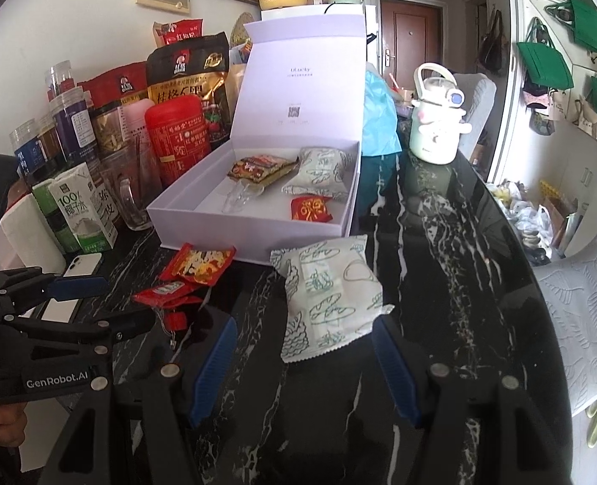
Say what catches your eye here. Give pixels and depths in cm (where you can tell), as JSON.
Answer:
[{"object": "white bread-print packet", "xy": [327, 295], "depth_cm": 18.1}, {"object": "mint bottle", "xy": [435, 126], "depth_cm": 37.1}, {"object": "leaf-patterned chair", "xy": [594, 295]}]

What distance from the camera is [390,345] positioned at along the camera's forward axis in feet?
0.308

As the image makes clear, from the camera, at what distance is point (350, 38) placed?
35.7 cm

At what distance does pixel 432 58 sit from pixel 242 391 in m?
4.315

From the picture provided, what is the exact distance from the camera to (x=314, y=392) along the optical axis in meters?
0.163

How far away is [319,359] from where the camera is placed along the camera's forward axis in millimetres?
182

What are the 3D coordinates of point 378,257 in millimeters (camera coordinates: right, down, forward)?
(82, 16, 260)

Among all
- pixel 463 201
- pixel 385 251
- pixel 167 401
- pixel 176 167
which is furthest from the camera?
pixel 176 167

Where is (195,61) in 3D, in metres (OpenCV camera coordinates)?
(-0.195, -0.344, 0.377)

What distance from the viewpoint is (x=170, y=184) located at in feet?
1.322

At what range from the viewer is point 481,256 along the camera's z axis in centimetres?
24.7

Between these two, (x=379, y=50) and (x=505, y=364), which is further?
(x=379, y=50)

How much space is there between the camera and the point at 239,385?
0.169 meters

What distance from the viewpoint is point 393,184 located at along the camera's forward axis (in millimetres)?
375

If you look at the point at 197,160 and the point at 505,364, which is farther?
the point at 197,160

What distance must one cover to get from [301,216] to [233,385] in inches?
7.15

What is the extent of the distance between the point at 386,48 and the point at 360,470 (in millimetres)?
4244

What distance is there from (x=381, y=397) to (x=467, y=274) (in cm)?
16.0
